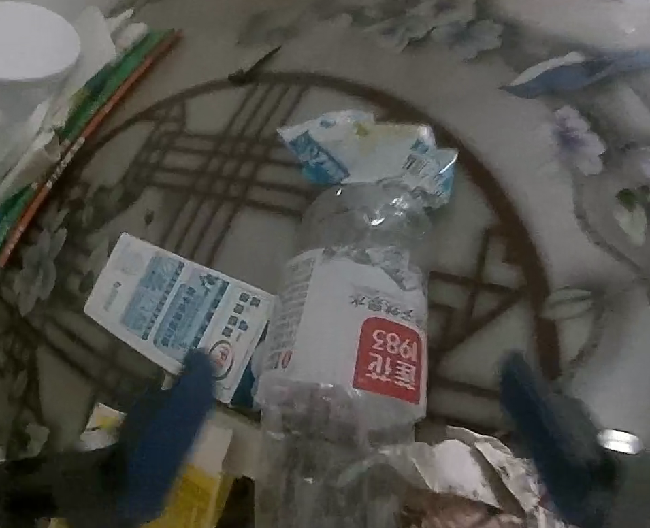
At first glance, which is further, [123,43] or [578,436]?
[123,43]

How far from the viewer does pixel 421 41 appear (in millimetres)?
272

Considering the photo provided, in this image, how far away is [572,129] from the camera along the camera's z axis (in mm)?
207

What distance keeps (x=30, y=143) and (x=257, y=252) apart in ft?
0.871

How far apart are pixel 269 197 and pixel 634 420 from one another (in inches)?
8.99

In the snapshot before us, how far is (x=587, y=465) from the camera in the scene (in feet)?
0.206

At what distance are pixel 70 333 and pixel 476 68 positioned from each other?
1.088ft

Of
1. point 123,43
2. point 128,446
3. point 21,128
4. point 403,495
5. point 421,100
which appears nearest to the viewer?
point 128,446

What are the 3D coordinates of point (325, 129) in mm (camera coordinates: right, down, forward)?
(-1, -69, 209)

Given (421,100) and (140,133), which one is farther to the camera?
(140,133)

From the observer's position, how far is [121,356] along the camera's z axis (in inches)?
9.03

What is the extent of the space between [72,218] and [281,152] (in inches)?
7.44

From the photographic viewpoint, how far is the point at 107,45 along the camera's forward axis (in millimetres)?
338

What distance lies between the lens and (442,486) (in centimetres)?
11.4

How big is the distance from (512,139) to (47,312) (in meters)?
0.340

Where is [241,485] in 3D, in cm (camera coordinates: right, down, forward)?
(-4.1, 10.6, 17.9)

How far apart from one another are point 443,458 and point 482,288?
3.56 inches

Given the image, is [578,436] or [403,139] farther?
[403,139]

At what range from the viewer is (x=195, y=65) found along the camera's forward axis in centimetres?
34.0

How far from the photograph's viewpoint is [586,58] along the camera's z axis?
0.744ft

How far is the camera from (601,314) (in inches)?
6.44

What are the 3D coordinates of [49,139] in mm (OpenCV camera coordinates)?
(-245, -105, 297)

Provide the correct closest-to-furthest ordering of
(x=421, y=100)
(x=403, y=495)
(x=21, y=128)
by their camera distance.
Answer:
(x=403, y=495)
(x=421, y=100)
(x=21, y=128)
